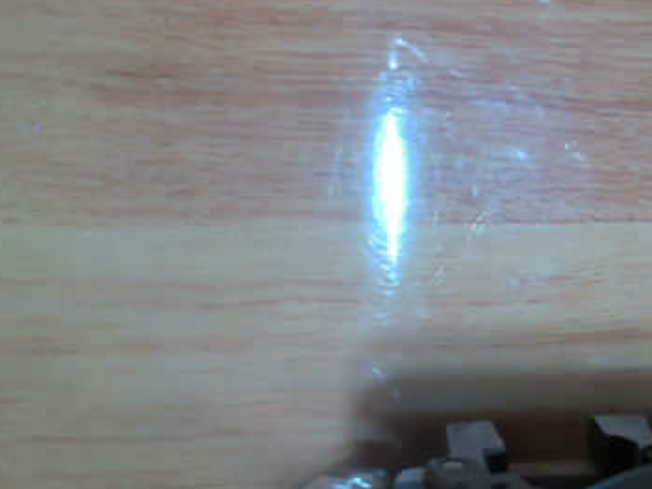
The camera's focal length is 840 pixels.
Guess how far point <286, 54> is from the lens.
9.9 inches
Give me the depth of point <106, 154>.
10.0 inches
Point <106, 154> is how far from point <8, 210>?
1.3 inches
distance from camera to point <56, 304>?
10.0 inches
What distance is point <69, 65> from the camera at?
10.1 inches
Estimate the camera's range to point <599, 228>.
9.4 inches
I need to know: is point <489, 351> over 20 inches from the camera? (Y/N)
N
